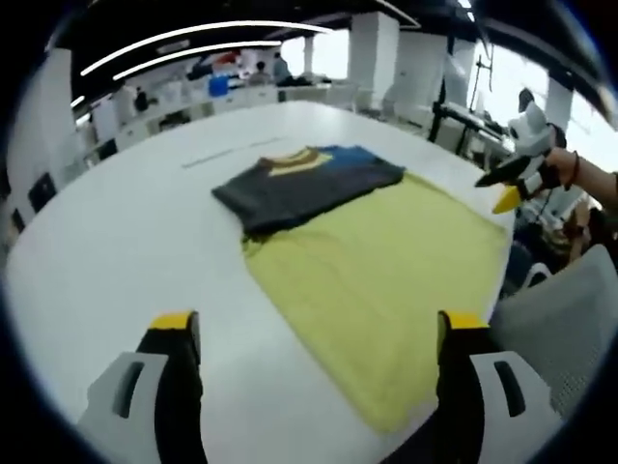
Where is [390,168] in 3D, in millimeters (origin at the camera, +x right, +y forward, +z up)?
(147, 378, 117)

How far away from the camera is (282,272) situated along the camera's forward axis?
0.199 m

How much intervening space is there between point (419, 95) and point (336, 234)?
4.598 m

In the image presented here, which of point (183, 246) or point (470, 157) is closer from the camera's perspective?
point (183, 246)

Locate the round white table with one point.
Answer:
(116, 251)

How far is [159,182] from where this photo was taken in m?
0.336

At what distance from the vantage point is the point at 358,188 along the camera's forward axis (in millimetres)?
314

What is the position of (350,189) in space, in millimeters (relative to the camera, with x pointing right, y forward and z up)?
(51, 309, 57)

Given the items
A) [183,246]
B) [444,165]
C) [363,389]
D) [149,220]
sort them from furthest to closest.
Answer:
[444,165] → [149,220] → [183,246] → [363,389]

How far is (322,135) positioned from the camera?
52.9 cm

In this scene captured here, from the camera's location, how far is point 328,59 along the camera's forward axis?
4.053 meters

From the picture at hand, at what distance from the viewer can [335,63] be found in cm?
400.3

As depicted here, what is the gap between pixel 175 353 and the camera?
56 mm

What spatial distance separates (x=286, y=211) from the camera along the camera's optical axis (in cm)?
25.8

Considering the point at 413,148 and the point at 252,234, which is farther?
the point at 413,148

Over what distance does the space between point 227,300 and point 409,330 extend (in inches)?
6.74

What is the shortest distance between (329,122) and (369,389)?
0.734 m

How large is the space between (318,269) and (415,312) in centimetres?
10.8
